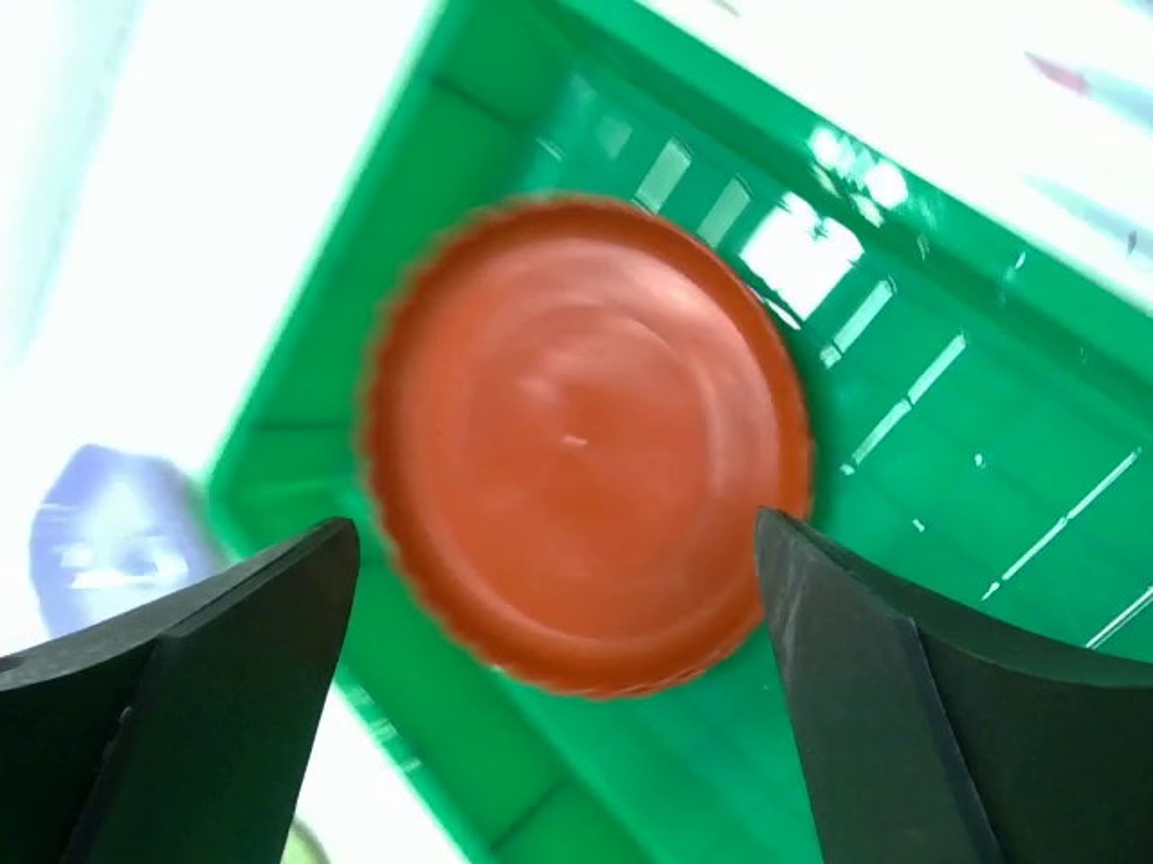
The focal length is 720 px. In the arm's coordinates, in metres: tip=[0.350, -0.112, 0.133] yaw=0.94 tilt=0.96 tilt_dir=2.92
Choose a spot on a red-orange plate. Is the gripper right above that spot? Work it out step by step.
Red-orange plate: at (586, 423)
Where the gripper would land: (718, 486)
Error right in the image ≈ -0.049 m
Error up in the image ≈ 0.021 m
Image right, in the arm's axes = (cos(yaw), sin(yaw)) = (cos(0.94), sin(0.94)) = (0.590, 0.808)
Image up, in the arm's axes = (-sin(yaw), cos(yaw)) = (-0.808, 0.590)
Move = error right × image right + error up × image up = -0.049 × (0.590, 0.808) + 0.021 × (-0.808, 0.590) = (-0.046, -0.027) m
Target = tip + move = (0.350, -0.112) + (-0.046, -0.027) = (0.304, -0.139) m
Length of the move = √((-0.046)² + (-0.027)²) = 0.053 m
Lined up (within 0.02 m)? 0.053 ≥ 0.02, so no
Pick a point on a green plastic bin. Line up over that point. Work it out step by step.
Green plastic bin: at (979, 377)
Where the gripper would land: (718, 486)
Error right in the image ≈ 0.078 m
Error up in the image ≈ 0.034 m
Image right, in the arm's axes = (cos(yaw), sin(yaw)) = (cos(0.94), sin(0.94)) = (0.590, 0.808)
Image up, in the arm's axes = (-sin(yaw), cos(yaw)) = (-0.808, 0.590)
Move = error right × image right + error up × image up = 0.078 × (0.590, 0.808) + 0.034 × (-0.808, 0.590) = (0.019, 0.083) m
Target = tip + move = (0.350, -0.112) + (0.019, 0.083) = (0.369, -0.029) m
Length of the move = √(0.019² + 0.083²) = 0.085 m
Lined up before the move (within 0.02 m)? 0.085 ≥ 0.02, so no
